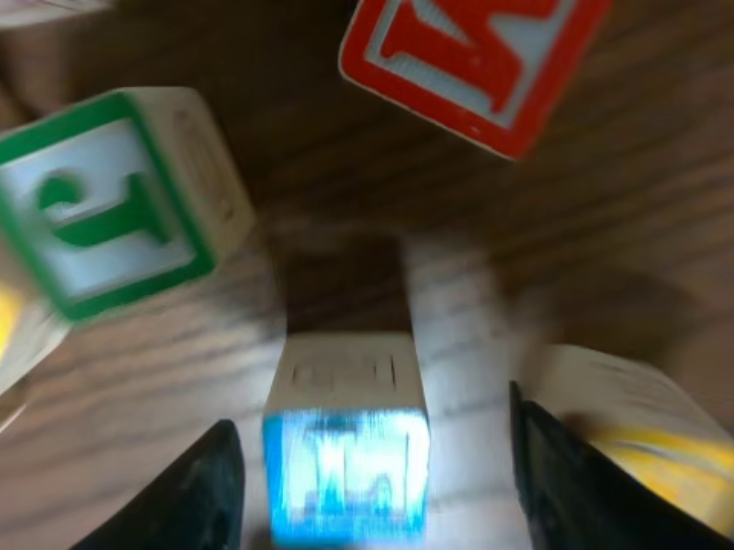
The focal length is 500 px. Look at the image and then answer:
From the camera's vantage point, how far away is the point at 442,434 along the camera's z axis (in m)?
0.13

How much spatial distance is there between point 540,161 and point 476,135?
4.0 cm

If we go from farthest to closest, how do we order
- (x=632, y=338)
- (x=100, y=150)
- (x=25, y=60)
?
(x=632, y=338) → (x=25, y=60) → (x=100, y=150)

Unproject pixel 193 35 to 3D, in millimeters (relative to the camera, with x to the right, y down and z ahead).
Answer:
(-33, -46, 94)

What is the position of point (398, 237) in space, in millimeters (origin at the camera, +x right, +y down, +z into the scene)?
(7, -8, 108)

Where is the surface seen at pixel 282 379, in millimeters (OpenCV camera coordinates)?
(-16, 20, 97)

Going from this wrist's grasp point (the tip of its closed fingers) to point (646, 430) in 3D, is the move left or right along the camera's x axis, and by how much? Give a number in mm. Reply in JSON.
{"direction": "right", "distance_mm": 50}

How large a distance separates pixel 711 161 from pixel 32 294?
0.14 meters

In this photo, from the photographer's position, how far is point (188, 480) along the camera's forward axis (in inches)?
2.77

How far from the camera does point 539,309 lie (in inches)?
4.50

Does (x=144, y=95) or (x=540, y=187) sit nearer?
(x=144, y=95)

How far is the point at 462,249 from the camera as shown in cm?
10.9

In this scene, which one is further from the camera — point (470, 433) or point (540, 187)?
point (470, 433)

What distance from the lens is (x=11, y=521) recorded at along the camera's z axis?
5.28 inches

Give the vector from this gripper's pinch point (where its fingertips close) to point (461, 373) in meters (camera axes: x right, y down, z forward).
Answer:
(0.023, -0.011, 0.025)

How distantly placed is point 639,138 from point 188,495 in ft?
0.34

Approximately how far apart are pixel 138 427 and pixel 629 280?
0.404ft

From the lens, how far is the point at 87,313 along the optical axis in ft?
0.26

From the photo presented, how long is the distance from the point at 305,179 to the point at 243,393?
5.5cm

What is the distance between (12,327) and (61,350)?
3.4cm

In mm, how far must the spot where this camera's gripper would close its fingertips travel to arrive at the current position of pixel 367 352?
21

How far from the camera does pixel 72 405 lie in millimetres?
122

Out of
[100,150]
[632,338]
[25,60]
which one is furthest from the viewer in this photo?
[632,338]

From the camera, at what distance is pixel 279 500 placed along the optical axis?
91 millimetres

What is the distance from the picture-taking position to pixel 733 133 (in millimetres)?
101

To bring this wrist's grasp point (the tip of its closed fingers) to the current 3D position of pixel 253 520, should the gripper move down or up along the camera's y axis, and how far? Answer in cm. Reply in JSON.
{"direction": "down", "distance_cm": 3.2}

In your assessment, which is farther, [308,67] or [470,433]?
[470,433]
